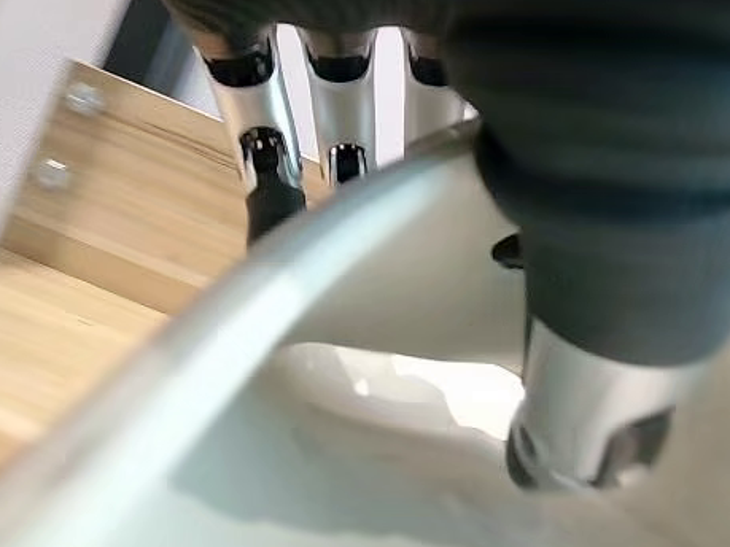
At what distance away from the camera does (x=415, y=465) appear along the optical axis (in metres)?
0.114

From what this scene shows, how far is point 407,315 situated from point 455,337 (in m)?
0.012

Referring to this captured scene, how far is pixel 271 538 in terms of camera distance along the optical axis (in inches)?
3.21

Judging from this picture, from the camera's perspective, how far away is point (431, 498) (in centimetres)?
10.9

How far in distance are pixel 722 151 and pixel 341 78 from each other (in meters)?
0.068

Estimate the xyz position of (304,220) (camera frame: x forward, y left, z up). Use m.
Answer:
(0.068, 0.008, 0.008)

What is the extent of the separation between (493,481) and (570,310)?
7.4cm

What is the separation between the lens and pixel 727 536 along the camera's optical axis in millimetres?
116

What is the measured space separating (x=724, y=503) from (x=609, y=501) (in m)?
0.026

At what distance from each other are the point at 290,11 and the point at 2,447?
0.075 m

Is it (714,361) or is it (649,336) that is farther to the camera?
(714,361)

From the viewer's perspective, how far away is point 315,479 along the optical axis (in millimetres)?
98

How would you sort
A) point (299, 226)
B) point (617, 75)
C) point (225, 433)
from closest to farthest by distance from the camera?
point (617, 75) < point (299, 226) < point (225, 433)

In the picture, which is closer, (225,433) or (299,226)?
(299,226)

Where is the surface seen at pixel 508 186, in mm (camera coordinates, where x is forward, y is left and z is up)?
(60, -18, 11)

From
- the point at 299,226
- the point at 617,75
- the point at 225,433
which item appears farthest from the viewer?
the point at 225,433

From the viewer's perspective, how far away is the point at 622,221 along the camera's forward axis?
5.4cm

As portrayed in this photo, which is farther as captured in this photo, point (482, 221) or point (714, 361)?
point (714, 361)

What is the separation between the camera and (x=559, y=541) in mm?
117

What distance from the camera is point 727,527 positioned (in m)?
0.116

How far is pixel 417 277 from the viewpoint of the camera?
0.079 metres

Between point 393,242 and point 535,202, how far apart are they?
2.1cm

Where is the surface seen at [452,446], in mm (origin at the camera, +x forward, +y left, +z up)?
(123, -23, -44)
